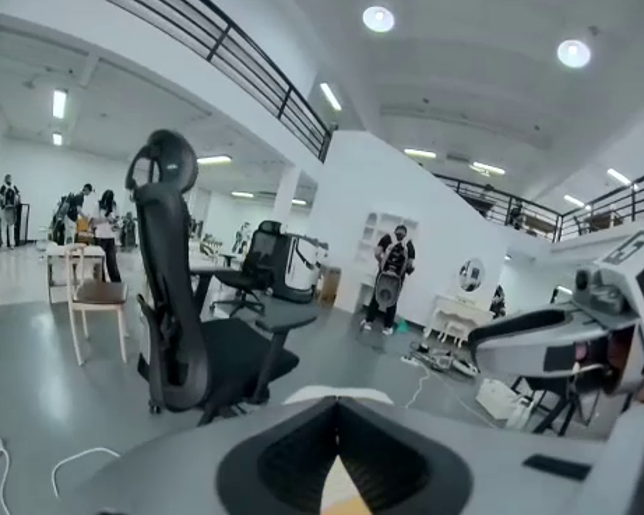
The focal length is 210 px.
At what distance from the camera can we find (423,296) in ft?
11.229

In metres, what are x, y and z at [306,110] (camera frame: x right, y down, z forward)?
(-0.393, -3.426, 4.552)

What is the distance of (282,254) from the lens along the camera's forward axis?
131.17 inches

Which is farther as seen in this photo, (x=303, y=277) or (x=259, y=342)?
(x=303, y=277)

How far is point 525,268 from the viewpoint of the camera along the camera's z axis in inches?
170.41

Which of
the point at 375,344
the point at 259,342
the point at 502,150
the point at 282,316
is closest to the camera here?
the point at 282,316

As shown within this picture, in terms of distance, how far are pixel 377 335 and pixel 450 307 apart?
138.0 cm

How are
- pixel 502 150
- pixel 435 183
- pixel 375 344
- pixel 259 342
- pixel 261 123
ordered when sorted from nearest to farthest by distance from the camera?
pixel 259 342, pixel 375 344, pixel 261 123, pixel 435 183, pixel 502 150

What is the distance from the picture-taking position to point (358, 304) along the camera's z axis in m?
3.567

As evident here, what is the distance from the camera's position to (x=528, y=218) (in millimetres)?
4105

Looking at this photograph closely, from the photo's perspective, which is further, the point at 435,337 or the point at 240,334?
the point at 435,337

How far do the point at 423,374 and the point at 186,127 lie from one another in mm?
5238

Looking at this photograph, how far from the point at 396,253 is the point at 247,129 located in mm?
2707

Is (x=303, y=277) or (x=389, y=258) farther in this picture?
(x=303, y=277)

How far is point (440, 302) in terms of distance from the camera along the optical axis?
3.034 meters

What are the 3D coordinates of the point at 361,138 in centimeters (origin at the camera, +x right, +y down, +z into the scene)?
(79.8, -258.7, 431.6)

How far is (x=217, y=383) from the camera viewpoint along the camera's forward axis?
0.561 meters

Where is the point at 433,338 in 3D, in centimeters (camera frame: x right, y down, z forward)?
(187.4, 132.0, 305.4)

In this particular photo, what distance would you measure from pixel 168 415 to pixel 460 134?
8662 mm

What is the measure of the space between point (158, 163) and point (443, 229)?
3.916 meters

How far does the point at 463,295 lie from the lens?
10.382ft

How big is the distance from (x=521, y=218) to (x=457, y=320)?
3881mm

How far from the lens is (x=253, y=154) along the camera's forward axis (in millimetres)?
4231
